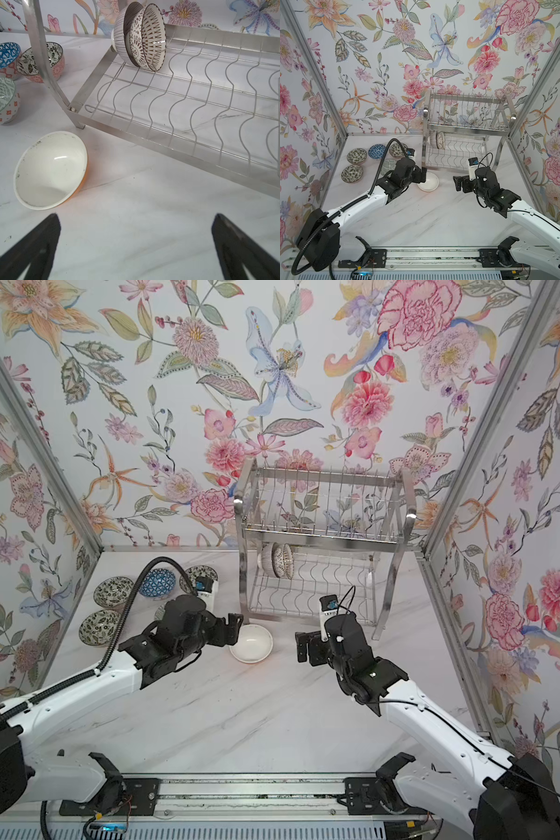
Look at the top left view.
the bowl seen at (x=50, y=170) L/R: Left.
tool tip to the bowl seen at (x=50, y=170) along axis: 180 mm.
